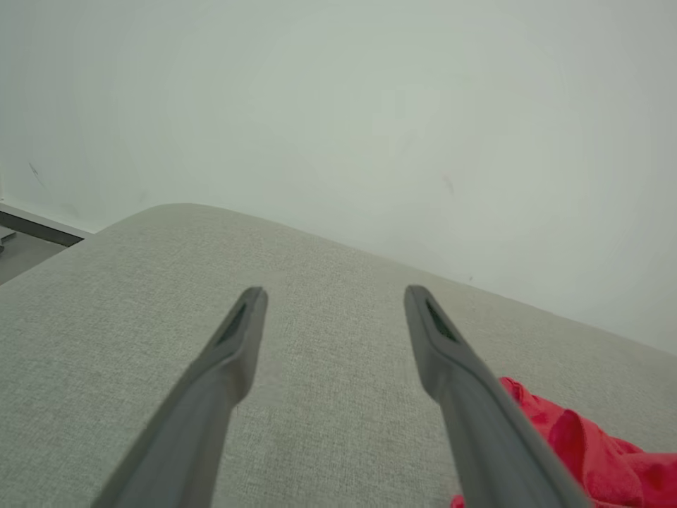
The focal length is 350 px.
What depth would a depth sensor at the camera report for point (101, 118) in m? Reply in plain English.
In camera coordinates, point (101, 118) has a depth of 0.603 m.
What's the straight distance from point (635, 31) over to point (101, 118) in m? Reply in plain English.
The Euclidean distance from point (635, 31) to point (101, 118) measures 0.865 m.
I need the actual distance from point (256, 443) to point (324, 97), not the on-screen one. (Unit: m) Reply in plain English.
The distance from point (256, 443) to point (324, 97) is 0.528 m.
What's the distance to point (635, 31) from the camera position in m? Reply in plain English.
In this image, the depth of point (635, 31) is roughly 0.456 m.
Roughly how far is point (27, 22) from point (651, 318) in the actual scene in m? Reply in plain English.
A string stretched from point (27, 22) to point (651, 318) would measure 1.200 m.
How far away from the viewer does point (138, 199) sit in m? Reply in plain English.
The depth of point (138, 199) is 0.679 m.
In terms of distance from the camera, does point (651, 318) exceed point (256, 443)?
Yes.
